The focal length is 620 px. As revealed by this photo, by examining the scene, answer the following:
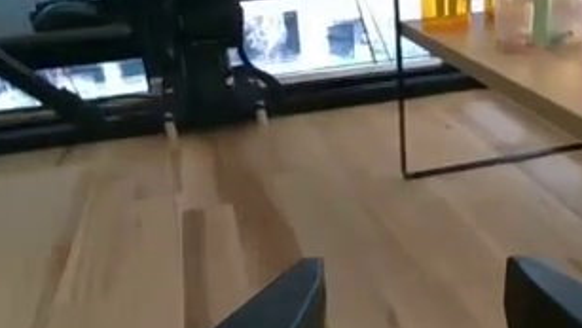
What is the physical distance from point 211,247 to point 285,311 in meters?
0.41

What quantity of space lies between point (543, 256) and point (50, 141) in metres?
0.56

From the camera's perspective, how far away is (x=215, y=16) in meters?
0.71

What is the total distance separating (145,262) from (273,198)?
131mm

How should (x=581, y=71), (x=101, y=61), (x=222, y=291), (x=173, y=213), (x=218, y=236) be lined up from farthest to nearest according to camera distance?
(x=101, y=61)
(x=173, y=213)
(x=218, y=236)
(x=222, y=291)
(x=581, y=71)

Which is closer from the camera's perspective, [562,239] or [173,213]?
[562,239]

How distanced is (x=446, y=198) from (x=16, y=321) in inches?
13.34

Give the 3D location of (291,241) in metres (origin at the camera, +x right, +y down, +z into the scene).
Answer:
(0.002, 0.061, 0.484)

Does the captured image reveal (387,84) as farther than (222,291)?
Yes

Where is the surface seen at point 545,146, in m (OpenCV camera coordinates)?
(0.259, -0.017, 0.598)

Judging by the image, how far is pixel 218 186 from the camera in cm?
59.2

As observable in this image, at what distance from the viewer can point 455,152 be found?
0.61 meters

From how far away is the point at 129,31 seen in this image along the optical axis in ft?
2.43

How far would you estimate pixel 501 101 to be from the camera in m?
0.74

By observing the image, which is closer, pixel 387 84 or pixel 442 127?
pixel 442 127

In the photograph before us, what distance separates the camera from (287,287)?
91mm

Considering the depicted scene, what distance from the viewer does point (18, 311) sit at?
43.8 centimetres

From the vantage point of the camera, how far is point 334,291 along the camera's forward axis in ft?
1.36

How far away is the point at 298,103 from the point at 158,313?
405mm

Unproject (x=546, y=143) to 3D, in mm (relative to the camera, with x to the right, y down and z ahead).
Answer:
(265, -22, 607)

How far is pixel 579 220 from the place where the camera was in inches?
18.14

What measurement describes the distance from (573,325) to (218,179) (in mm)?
542

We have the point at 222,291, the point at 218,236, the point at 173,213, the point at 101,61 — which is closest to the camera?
the point at 222,291
